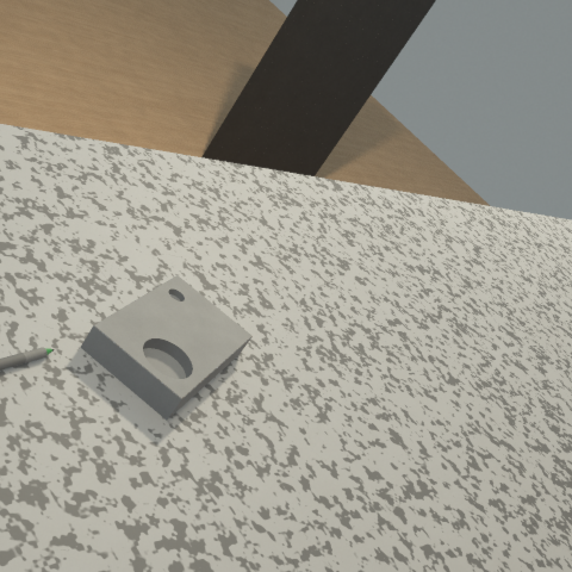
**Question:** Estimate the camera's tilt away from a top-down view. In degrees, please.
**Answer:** 65

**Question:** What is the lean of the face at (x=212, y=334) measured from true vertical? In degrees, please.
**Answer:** 90

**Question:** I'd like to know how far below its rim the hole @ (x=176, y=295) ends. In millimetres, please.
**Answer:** 6

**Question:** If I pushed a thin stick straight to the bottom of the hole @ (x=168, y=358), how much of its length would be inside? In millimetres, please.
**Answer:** 10

